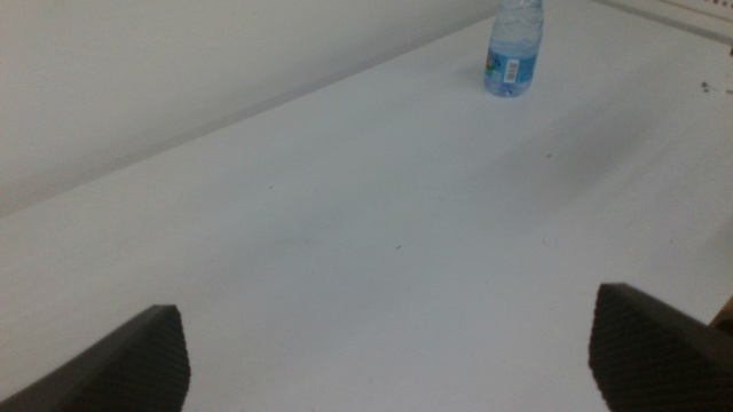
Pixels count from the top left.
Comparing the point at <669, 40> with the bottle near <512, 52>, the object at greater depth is the point at <669, 40>.
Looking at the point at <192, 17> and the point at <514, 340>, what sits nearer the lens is the point at <514, 340>.
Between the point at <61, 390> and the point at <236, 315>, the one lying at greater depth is the point at <236, 315>.
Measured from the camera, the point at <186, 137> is 70.2 centimeters away.
